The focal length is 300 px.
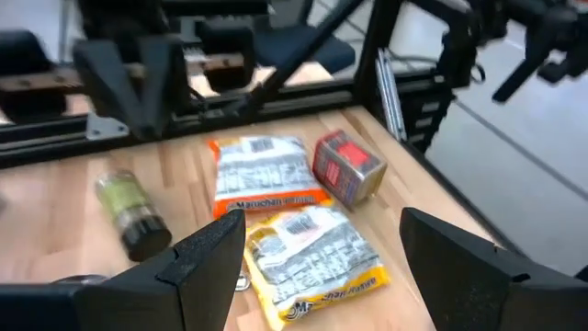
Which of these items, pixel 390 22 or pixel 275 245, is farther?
pixel 390 22

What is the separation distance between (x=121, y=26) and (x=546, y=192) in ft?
5.16

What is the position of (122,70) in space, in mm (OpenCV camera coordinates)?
(-116, -66, 197)

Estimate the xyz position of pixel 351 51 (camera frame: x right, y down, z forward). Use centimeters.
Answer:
(28.0, -60.0, 151.7)

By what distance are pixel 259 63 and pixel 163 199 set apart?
1.06 m

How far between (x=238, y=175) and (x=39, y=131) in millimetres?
291

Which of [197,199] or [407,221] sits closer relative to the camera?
[407,221]

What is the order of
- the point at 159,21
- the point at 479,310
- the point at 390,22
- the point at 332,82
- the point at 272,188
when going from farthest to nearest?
1. the point at 332,82
2. the point at 390,22
3. the point at 272,188
4. the point at 159,21
5. the point at 479,310

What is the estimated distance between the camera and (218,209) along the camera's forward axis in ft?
1.13

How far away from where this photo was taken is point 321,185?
16.01 inches

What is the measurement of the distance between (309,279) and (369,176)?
0.14 m

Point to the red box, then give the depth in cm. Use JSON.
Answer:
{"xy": [347, 167], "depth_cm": 35.3}

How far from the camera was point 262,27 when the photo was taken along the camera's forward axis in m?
1.47

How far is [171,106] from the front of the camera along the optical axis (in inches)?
8.07

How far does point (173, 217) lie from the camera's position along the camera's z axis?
349 millimetres

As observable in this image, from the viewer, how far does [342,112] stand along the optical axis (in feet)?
1.78

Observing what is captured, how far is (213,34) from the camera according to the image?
0.759ft

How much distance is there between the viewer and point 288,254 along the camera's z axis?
29.1 cm
